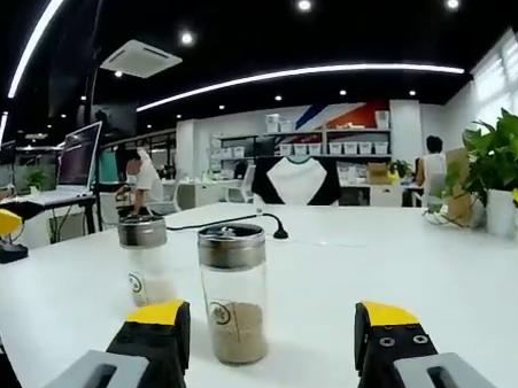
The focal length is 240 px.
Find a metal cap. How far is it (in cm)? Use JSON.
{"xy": [232, 247], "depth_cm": 16.4}
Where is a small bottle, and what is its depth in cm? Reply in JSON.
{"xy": [142, 233], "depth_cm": 20.8}
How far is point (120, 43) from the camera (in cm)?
224.8
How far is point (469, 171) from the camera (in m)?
0.545
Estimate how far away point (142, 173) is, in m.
2.220
